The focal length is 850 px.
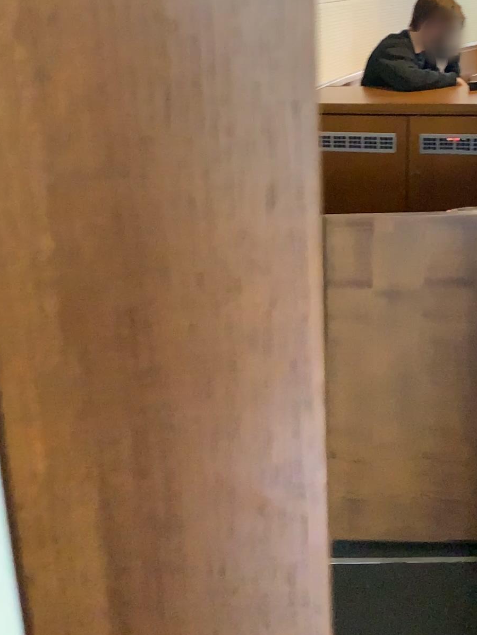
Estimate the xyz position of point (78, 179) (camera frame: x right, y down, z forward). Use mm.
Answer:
(-49, -42, 257)

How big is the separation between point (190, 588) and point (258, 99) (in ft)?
0.58

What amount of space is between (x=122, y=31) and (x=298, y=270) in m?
0.09

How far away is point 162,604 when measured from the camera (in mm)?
319

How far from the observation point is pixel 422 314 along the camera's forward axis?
1.95m

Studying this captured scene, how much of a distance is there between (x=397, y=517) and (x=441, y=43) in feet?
7.83

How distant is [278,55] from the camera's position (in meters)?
0.25

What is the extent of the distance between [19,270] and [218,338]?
68 mm

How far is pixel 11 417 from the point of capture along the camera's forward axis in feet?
0.97

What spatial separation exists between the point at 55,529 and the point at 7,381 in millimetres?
55

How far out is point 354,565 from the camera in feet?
7.00

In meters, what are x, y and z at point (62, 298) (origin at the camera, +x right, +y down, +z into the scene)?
(-0.06, -0.01, 0.27)

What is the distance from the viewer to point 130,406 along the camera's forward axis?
288mm

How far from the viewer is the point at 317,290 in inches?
19.8

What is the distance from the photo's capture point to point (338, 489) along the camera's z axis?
216cm

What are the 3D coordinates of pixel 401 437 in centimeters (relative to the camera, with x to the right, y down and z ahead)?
(39, 29, 207)

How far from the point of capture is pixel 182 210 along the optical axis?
0.87ft

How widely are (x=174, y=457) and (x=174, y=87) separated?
126mm
